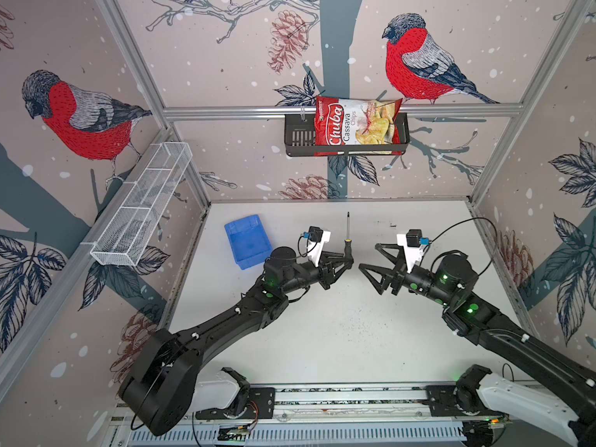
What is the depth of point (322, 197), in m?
1.273
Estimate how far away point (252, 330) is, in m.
0.572
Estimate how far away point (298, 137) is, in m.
0.958
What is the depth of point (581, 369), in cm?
44.6
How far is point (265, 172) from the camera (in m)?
1.174
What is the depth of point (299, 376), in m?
0.804
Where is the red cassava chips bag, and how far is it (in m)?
(337, 121), 0.888 m
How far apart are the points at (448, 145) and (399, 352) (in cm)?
76.5
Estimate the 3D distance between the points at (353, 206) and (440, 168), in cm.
39.5
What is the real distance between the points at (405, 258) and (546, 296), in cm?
59.7
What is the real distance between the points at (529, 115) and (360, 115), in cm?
57.6
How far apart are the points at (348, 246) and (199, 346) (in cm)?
40.5
